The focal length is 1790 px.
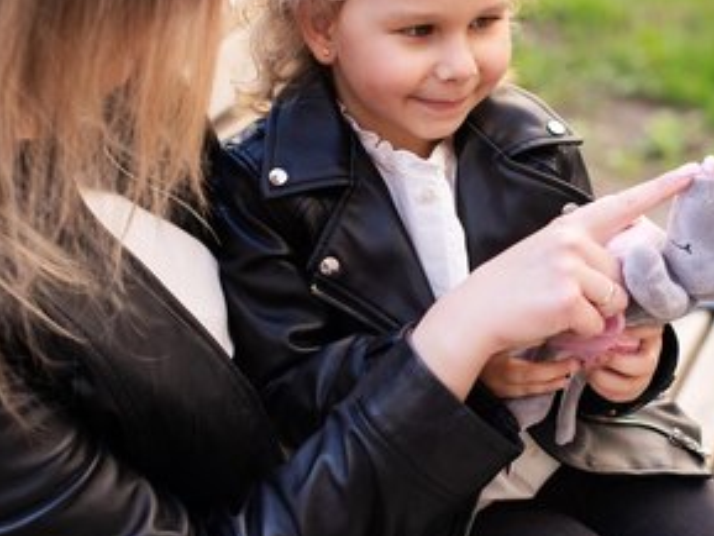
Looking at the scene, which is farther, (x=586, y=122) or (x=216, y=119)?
(x=586, y=122)

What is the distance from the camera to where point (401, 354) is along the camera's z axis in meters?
1.75

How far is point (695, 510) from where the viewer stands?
2.11m

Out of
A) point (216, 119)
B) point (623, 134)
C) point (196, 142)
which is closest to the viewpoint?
point (196, 142)

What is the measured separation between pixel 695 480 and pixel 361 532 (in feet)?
1.99

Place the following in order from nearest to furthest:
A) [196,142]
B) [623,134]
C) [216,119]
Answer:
[196,142], [216,119], [623,134]

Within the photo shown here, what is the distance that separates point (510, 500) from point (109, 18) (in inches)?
30.4

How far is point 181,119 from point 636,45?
420 cm

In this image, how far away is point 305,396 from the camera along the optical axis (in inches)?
76.6

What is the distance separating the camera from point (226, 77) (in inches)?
109

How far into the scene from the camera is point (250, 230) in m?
2.01

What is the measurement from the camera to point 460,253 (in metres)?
2.13

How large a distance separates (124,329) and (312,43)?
0.60 m

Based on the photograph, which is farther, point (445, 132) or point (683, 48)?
point (683, 48)

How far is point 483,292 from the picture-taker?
175 centimetres

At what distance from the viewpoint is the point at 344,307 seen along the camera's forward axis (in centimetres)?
204

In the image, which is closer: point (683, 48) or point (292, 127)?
point (292, 127)

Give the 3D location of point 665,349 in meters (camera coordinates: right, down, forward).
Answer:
(0.36, 0.10, 2.09)

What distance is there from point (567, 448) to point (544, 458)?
0.12ft

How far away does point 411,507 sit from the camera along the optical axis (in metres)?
1.73

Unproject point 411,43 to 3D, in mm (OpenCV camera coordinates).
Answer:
(63, -261, 2084)

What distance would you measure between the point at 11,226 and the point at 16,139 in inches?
3.1

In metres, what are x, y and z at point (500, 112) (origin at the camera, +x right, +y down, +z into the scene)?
(0.18, -0.19, 2.19)
